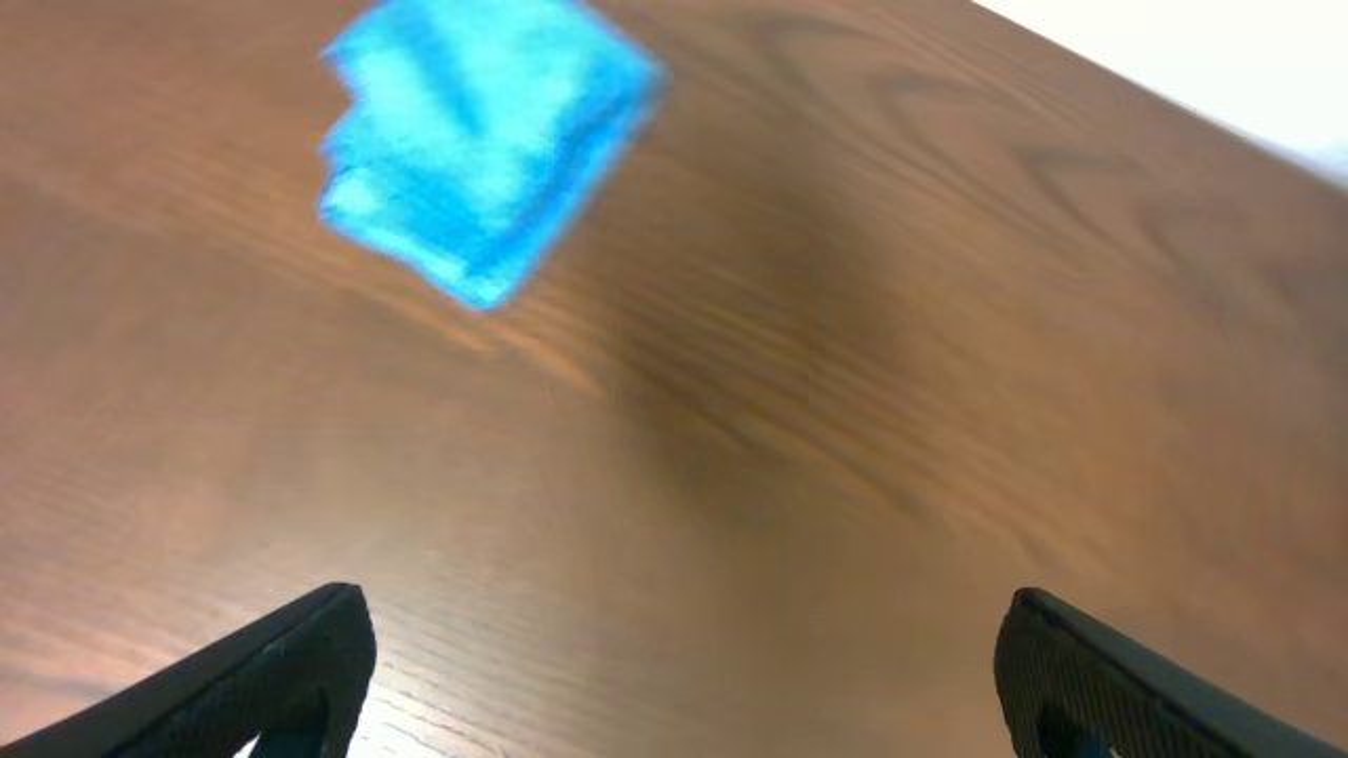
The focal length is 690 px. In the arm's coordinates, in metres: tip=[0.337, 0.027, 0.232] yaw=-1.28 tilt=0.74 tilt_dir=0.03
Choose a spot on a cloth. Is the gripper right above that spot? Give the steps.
Cloth: at (502, 87)
Going straight down, the gripper lands at: (558, 575)
Error right in the picture: about -0.040 m
Error up in the picture: about 0.225 m
Picture right, in the arm's axes = (cos(yaw), sin(yaw)) = (cos(-1.28), sin(-1.28)) = (0.287, -0.958)
Picture up, in the arm's axes = (-sin(yaw), cos(yaw)) = (0.958, 0.287)
Move = error right * picture right + error up * picture up = -0.040 * (0.287, -0.958) + 0.225 * (0.958, 0.287) = (0.204, 0.103) m
New position = tip + move = (0.337, 0.027) + (0.204, 0.103) = (0.541, 0.130) m
Distance to move = sqrt(0.204^2 + 0.103^2) = 0.229 m
Lined up (within 0.02 m)? 0.229 >= 0.02, so no
